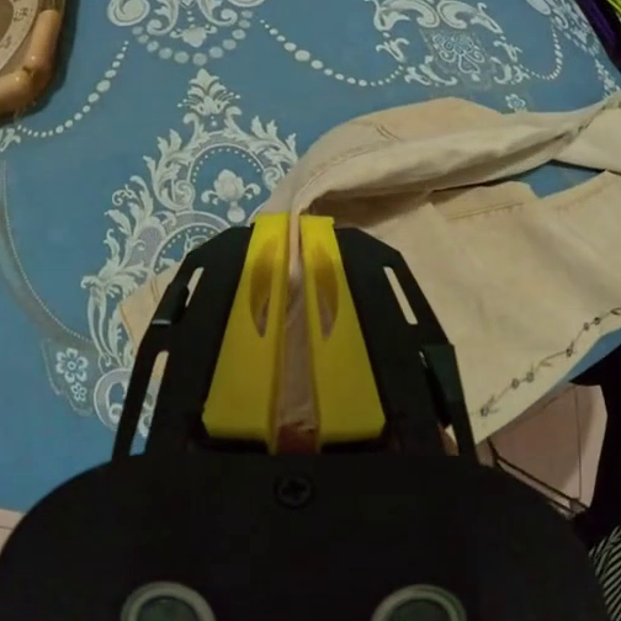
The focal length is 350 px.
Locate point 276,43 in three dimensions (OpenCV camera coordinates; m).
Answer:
(-0.047, -0.376, 0.394)

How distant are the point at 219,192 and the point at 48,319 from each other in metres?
0.272

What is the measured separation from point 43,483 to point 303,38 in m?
0.728

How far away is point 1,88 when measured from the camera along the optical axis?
27.5cm

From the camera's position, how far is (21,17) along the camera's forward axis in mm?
295

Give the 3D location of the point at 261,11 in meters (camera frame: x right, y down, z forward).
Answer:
(-0.072, -0.444, 0.388)

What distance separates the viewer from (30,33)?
0.989 ft

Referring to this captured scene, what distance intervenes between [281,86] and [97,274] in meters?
0.343

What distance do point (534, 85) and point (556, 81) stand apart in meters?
0.076

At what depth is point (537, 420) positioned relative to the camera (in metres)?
1.120

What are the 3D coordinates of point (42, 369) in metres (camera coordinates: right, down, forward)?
(-0.330, 0.091, 0.359)

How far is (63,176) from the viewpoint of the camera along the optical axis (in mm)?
360

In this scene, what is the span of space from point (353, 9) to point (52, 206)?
54.3 cm

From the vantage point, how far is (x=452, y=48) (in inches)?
17.10

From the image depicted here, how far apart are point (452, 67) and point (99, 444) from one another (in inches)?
29.14

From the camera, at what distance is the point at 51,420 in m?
0.361

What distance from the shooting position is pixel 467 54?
1.440ft

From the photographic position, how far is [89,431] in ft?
1.211
